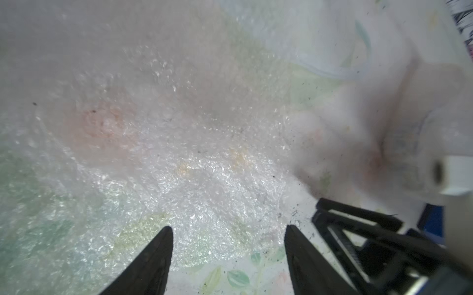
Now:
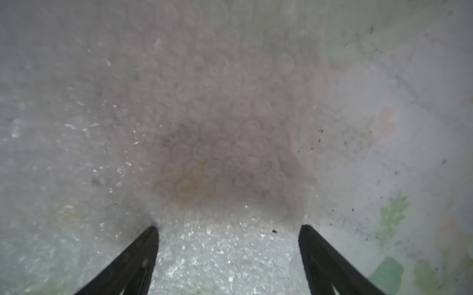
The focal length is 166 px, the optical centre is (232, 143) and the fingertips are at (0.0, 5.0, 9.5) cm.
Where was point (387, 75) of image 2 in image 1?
[316, 116]
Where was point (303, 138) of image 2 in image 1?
[286, 139]
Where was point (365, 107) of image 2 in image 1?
[309, 127]
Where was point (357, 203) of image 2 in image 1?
[310, 172]
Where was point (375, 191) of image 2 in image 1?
[316, 167]
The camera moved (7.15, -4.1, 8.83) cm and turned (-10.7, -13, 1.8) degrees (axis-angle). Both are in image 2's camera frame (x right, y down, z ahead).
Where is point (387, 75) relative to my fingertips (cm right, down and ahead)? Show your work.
Match in image 1: (316, 116)
Lens distortion: small, but non-square pixels can throw off triangulation
Depth ≈ 8.7 cm
Right of the camera ≈ 8.3 cm
Down from the camera ≈ -3.4 cm
From the fingertips = (right, down, depth) - fingertips = (8.3, -3.4, 8.7) - (0.0, 5.0, 9.5) = (8.3, -8.4, -0.8) cm
Between the fingers? no
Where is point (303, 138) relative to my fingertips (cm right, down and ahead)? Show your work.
Match in image 1: (286, 139)
Lens distortion: small
With the camera's turn undone = (286, 139) rotated by (10.7, 13, -1.8) degrees = (333, 103)
Parallax in y = 103 - 138 = -35 px
Pixels from centre = 103 - 143 = -40 px
Depth = (focal length * move down - pixels from centre * move ahead) / parallax = (166 * (-4.1) - (-40) * 8.83) / (-35) = (-680.6 - (-353.2)) / (-35) = -327.4 / (-35) = 9.4 cm
Right of the camera = (x - centre x) * depth / focal length = (303 - 232) * 9.4 / 166 = 4.0 cm
Down from the camera = (y - centre y) * depth / focal length = (138 - 143) * 9.4 / 166 = -0.3 cm
From the fingertips = (right, down, depth) - fingertips = (4.0, -0.3, 9.4) - (0.0, 5.0, 9.5) = (4.0, -5.3, -0.1) cm
Between the fingers? no
